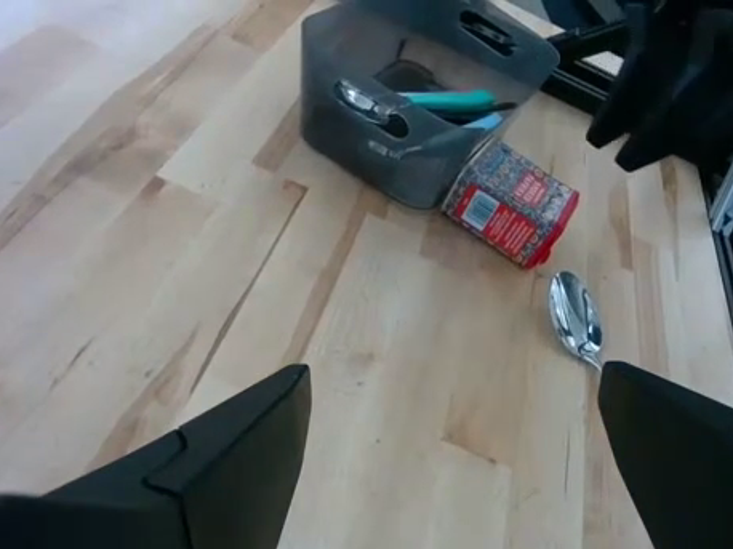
Between the grey bin and the spoon, the greater distance from the camera belongs to the grey bin.
Tip to tip, the spoon measures about 0.067 metres.
